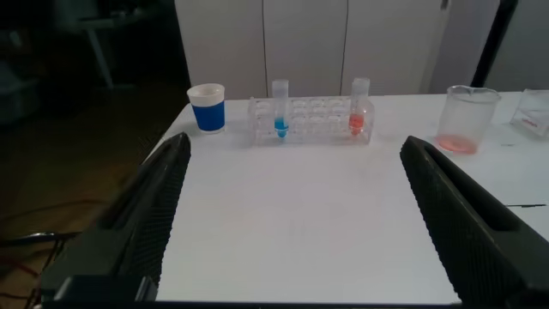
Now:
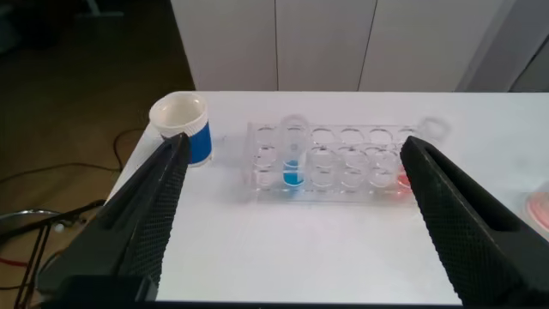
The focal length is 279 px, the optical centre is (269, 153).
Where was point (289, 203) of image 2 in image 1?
[279, 146]
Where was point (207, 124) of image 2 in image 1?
[223, 102]
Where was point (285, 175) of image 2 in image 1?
[275, 123]
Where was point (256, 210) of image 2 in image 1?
[256, 150]
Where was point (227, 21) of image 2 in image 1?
[229, 74]
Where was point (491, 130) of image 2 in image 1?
[415, 111]
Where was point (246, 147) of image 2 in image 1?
[250, 108]
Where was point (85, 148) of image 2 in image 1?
[94, 189]
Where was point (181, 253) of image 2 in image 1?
[206, 170]
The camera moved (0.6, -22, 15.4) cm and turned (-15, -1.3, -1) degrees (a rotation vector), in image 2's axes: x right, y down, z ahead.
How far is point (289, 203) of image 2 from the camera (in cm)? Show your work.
Same point in image 1: (279, 146)
Lens distortion: small
With the camera's turn undone = (279, 146) rotated by (15, 1.3, 1) degrees = (287, 71)
Shift in y = 71 - 203 = -132 px
Pixels from centre = 71 - 153 = -82 px
Depth = (focal length × move down - pixels from centre × move ahead) / shift = (279 × (-22) - (-82) × 15.4) / (-132) = (-6138 - (-1262.8)) / (-132) = -4875.2 / (-132) = 36.9 cm
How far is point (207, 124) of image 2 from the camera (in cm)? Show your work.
Same point in image 1: (223, 102)
Lens distortion: small
With the camera's turn undone = (223, 102) rotated by (15, 1.3, 1) degrees = (227, 20)
Shift in y = 20 - 124 = -104 px
Pixels from centre = 20 - 153 = -133 px
Depth = (focal length × move down - pixels from centre × move ahead) / shift = (279 × (-22) - (-133) × 15.4) / (-104) = (-6138 - (-2048.2)) / (-104) = -4089.8 / (-104) = 39.3 cm
